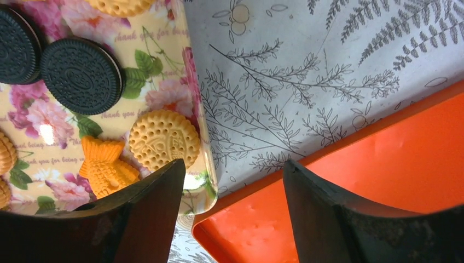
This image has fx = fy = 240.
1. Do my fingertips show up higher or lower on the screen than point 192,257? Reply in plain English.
The fingertips are higher in the camera image.
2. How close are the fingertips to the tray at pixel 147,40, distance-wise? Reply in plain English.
Approximately 9.1 centimetres.
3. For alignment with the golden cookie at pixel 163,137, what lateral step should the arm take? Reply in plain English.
For the golden cookie at pixel 163,137: 4.7 centimetres to the left.
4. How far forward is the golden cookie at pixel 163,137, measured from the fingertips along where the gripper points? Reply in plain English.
Roughly 1.9 centimetres ahead of the tips.
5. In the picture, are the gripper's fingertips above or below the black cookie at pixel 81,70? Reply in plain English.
The gripper's fingertips appear below the black cookie at pixel 81,70 in the picture.
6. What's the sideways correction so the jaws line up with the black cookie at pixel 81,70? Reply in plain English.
About 9.0 centimetres to the left, I think.
